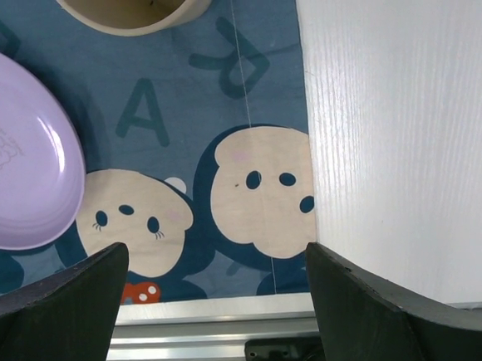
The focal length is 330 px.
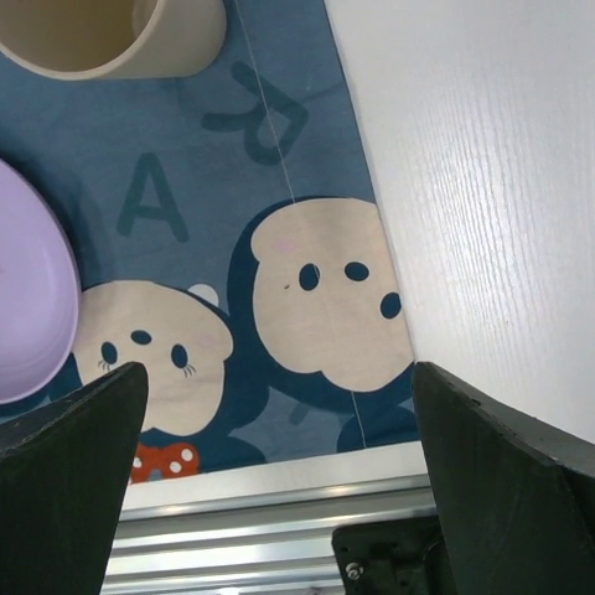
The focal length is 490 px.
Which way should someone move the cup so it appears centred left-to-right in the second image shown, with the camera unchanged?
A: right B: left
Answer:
A
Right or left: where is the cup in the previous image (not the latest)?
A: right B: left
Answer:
B
